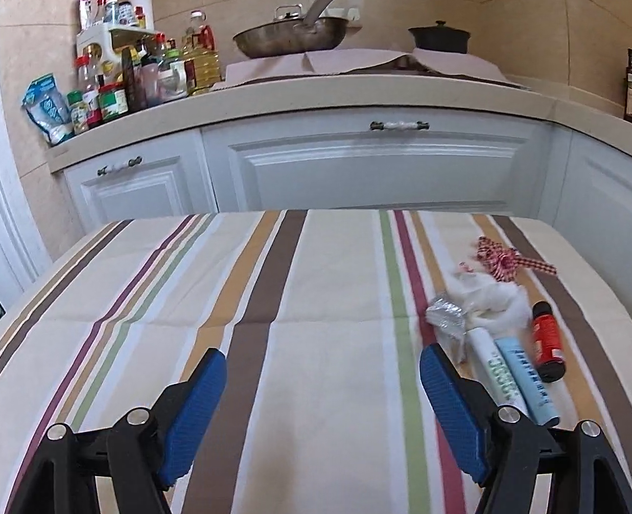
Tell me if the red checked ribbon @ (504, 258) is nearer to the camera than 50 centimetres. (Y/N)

Y

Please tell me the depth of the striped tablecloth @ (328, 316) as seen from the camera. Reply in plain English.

Estimated at 25.3 centimetres.

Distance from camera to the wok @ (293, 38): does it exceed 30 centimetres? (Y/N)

Y

